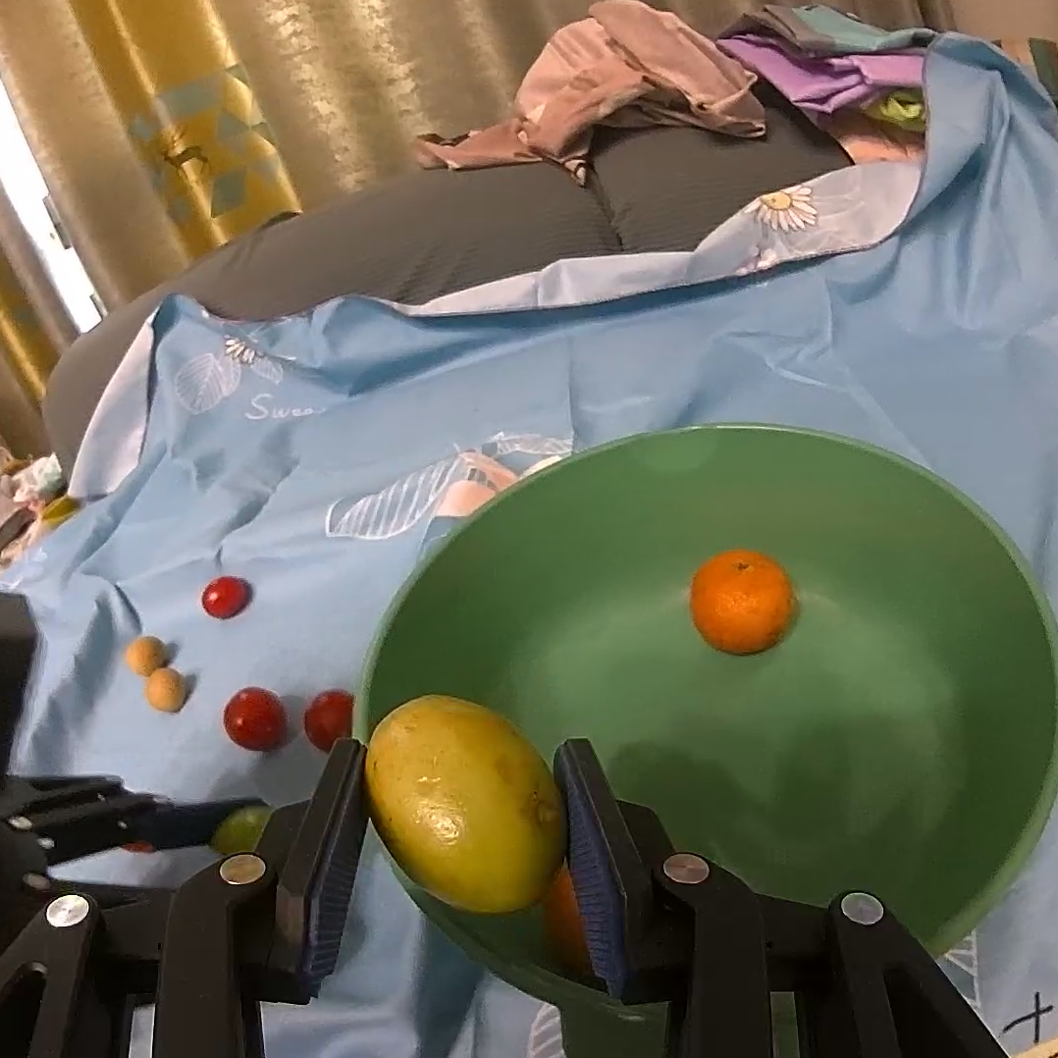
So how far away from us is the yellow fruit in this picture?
I'd say 9.5 cm.
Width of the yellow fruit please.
Roughly 3.2 cm.
